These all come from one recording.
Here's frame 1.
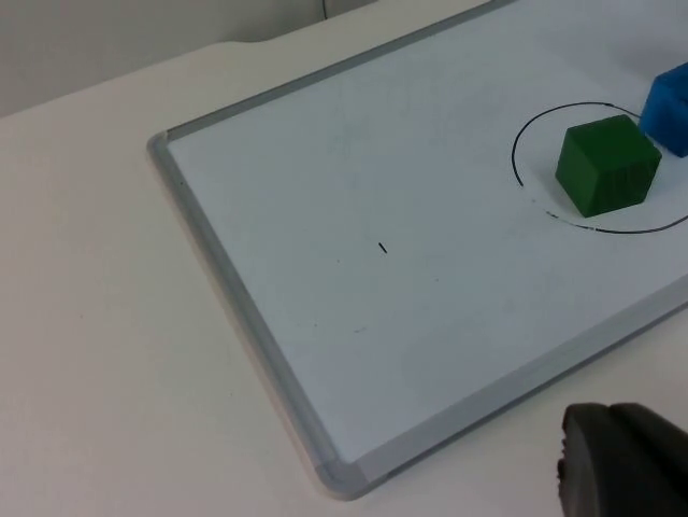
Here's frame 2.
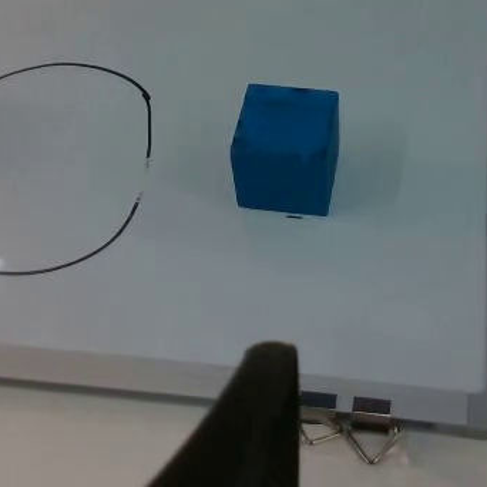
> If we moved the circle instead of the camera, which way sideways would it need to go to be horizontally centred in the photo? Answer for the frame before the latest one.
left
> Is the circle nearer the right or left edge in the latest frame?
left
